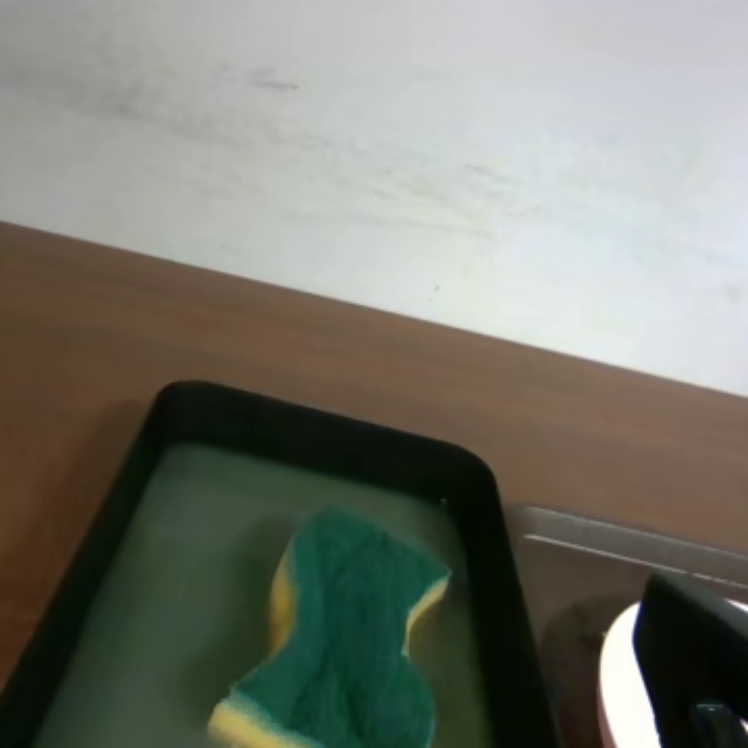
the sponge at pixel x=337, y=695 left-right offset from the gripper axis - 11 mm right
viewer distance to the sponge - 241 mm
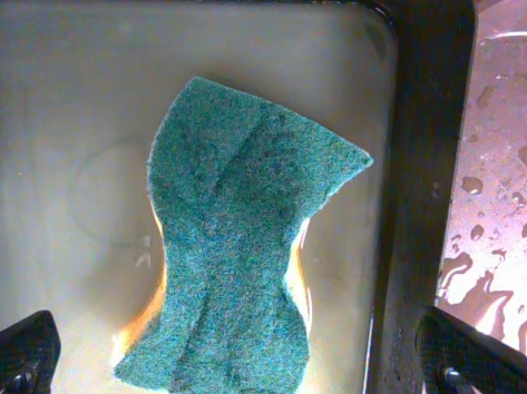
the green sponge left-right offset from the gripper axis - 4 mm right
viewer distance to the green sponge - 123 mm
